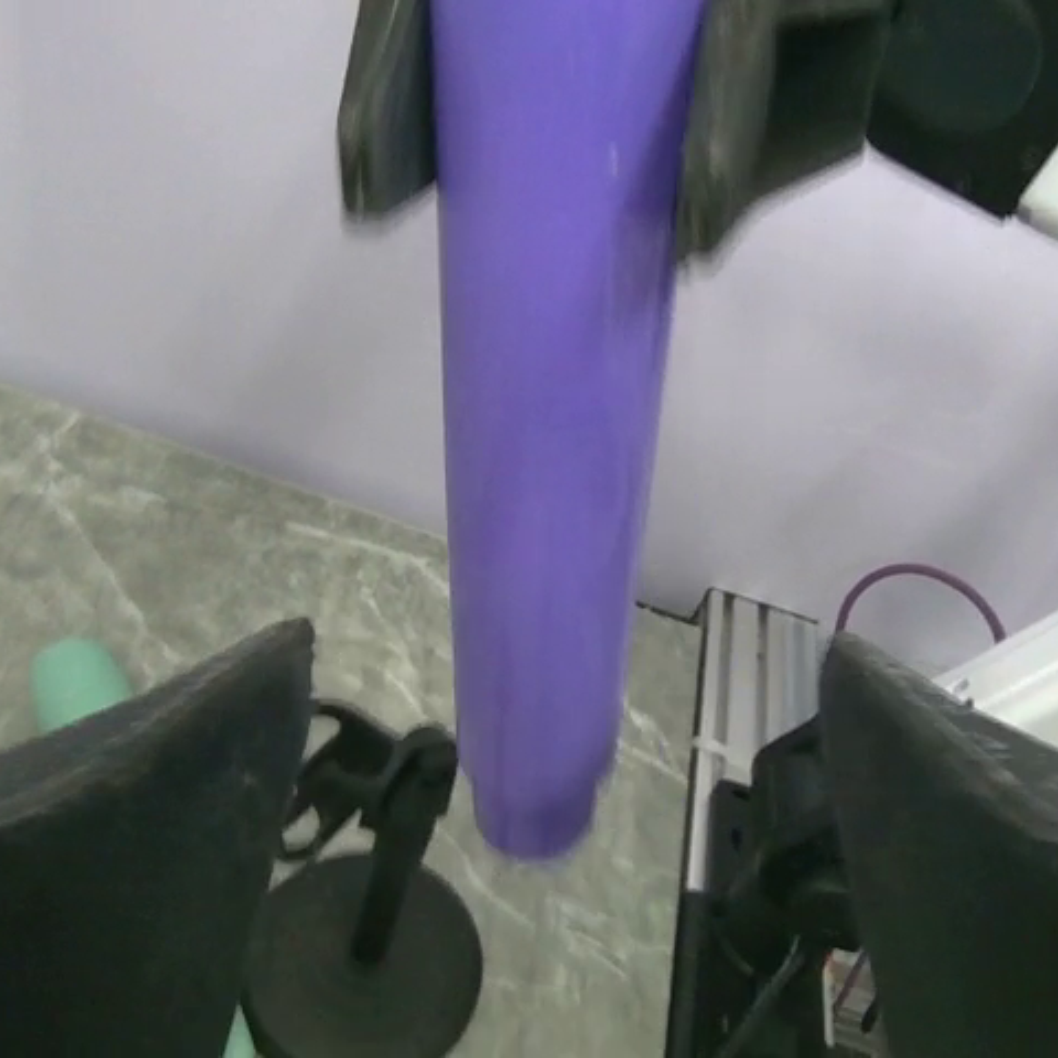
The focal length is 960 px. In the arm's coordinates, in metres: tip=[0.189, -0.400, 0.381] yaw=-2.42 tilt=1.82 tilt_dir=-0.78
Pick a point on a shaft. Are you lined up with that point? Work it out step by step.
Shaft: at (543, 505)
Spot straight below the gripper: (564, 646)
Gap right in the picture ≈ -0.009 m
Gap up in the picture ≈ 0.003 m
Picture right, in the arm's axes = (cos(yaw), sin(yaw)) = (cos(-2.42), sin(-2.42)) = (-0.751, -0.661)
Picture up, in the arm's axes = (-sin(yaw), cos(yaw)) = (0.661, -0.751)
Move = gap right × picture right + gap up × picture up = -0.009 × (-0.751, -0.661) + 0.003 × (0.661, -0.751) = (0.009, 0.004) m
Target = tip + move = (0.189, -0.400) + (0.009, 0.004) = (0.198, -0.396) m
Length of the move = √(0.009² + 0.004²) = 0.010 m
Lined up (within 0.02 m)? 0.010 < 0.02, so yes
